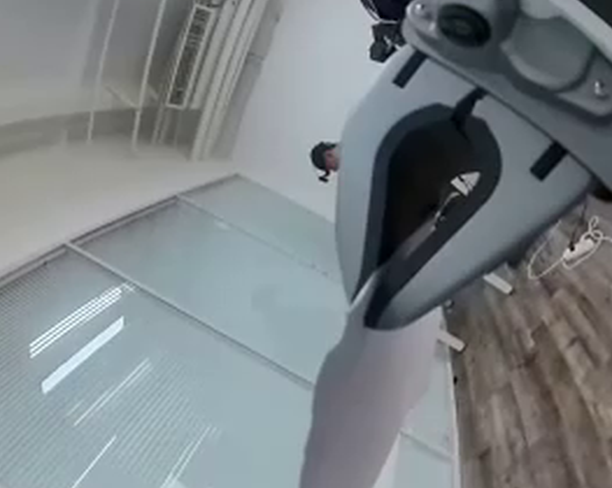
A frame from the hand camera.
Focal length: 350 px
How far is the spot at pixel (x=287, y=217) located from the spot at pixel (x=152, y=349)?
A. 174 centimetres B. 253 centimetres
A.
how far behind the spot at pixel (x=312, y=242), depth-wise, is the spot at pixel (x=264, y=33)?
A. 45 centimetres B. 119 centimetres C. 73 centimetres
A.
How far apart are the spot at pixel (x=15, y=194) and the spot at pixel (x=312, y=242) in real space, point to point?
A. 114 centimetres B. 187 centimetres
B.
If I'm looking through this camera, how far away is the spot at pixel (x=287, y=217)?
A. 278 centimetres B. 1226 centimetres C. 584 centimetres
A.
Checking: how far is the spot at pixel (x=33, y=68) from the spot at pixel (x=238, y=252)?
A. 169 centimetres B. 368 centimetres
A.
